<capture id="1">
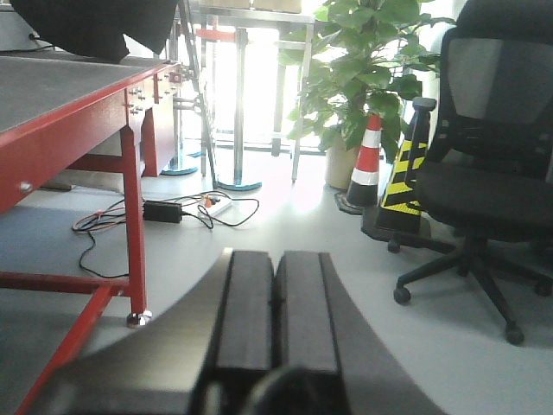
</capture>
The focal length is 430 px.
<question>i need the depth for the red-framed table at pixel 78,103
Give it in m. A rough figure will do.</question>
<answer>0.9m</answer>
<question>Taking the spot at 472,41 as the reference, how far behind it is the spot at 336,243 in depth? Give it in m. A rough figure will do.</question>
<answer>0.3m</answer>
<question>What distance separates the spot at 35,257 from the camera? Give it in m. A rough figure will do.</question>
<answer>1.7m</answer>
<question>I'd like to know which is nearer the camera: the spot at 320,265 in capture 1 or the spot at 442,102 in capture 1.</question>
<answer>the spot at 320,265 in capture 1</answer>
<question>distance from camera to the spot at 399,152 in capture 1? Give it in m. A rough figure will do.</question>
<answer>1.9m</answer>
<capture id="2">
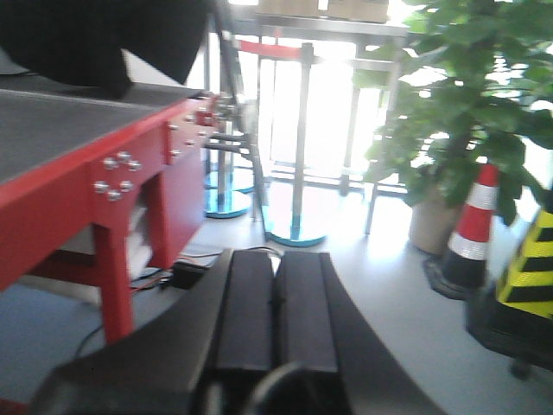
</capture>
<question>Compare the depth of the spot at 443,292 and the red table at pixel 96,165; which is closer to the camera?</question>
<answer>the red table at pixel 96,165</answer>
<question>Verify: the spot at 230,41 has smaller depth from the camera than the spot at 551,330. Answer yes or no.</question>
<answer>yes</answer>
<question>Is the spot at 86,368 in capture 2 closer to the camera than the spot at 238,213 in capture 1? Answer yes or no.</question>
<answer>yes</answer>
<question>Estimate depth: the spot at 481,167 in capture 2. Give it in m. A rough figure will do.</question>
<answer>1.6m</answer>
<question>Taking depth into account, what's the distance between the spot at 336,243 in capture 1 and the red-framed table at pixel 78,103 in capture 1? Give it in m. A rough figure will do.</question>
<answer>1.4m</answer>
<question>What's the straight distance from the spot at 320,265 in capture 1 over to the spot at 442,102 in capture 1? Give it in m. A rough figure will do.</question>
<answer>1.8m</answer>
